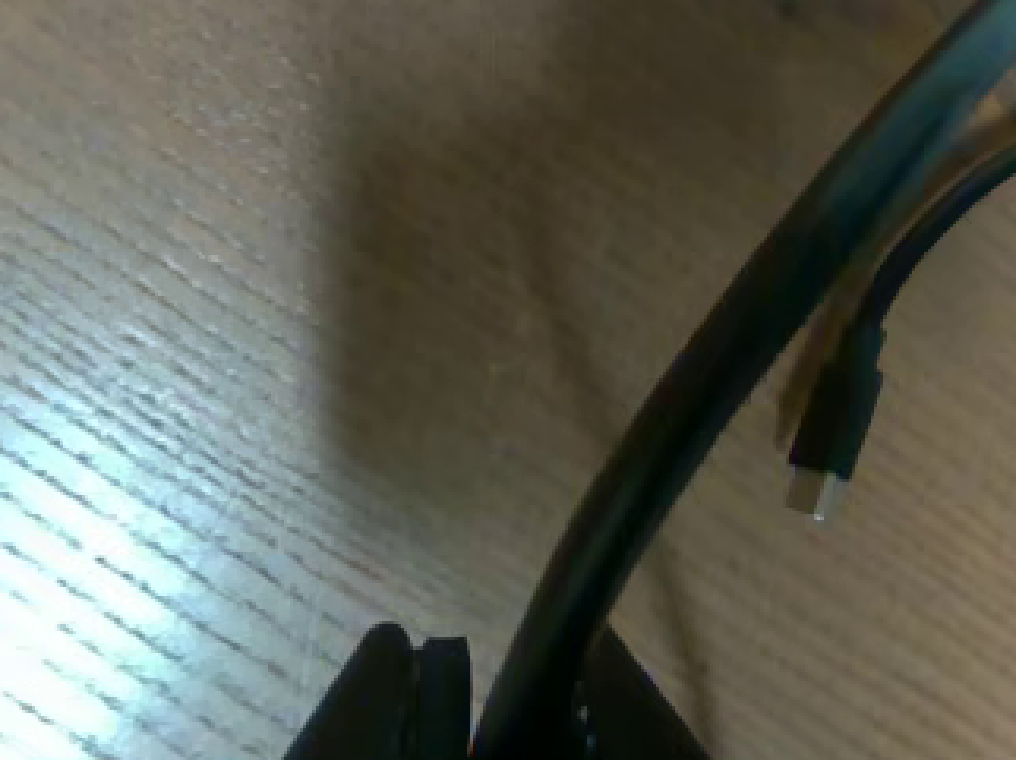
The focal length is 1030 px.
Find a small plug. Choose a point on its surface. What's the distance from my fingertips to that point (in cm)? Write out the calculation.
Where the fingertips would meet: at (468, 680), depth: about 9.5 cm
Small plug: at (831, 436), depth: about 17.1 cm
Forward = object depth - fingertip depth = 17.1 - 9.5 = 7.6 cm
Right of the fingertips: about 6.0 cm
Down from the fingertips: about -1.4 cm
Total distance = sqrt(forward^2 + right^2 + down^2) = sqrt(7.6^2 + 6.0^2 + (-1.4)^2) = 9.8 cm
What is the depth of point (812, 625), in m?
0.175
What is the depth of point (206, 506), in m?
0.159
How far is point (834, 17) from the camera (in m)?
0.165
